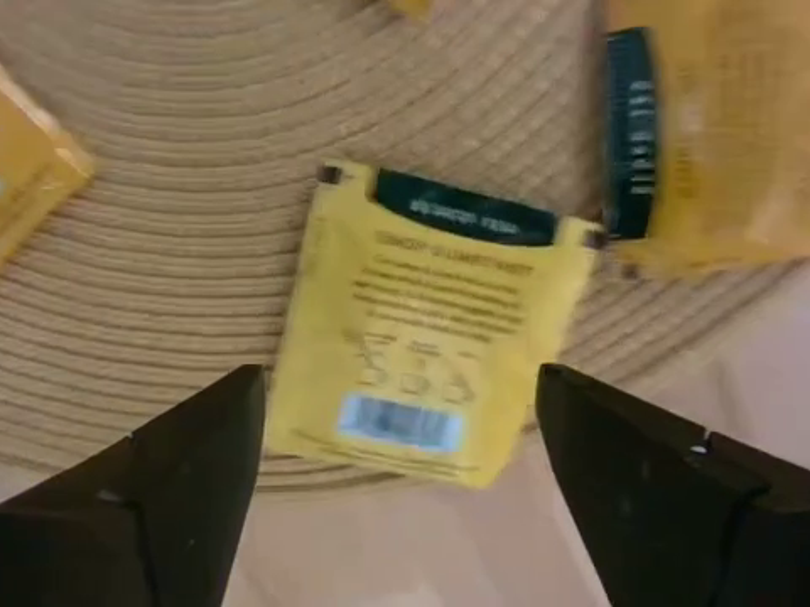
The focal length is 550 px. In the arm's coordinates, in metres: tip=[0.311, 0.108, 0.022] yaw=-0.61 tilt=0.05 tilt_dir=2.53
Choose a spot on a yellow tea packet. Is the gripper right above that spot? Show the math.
Yellow tea packet: at (756, 83)
Spot straight below the gripper: (410, 345)
Gap right in the picture ≈ 0.069 m
Gap up in the picture ≈ 0.060 m
Picture right, in the arm's axes = (cos(yaw), sin(yaw)) = (cos(-0.61), sin(-0.61)) = (0.820, -0.573)
Picture up, in the arm's axes = (-sin(yaw), cos(yaw)) = (0.573, 0.820)
Move = gap right × picture right + gap up × picture up = 0.069 × (0.820, -0.573) + 0.060 × (0.573, 0.820) = (0.091, 0.010) m
New position = tip + move = (0.311, 0.108) + (0.091, 0.010) = (0.402, 0.118) m
Distance to move = √(0.091² + 0.010²) = 0.092 m
Lined up (within 0.02 m)? 0.092 ≥ 0.02, so no
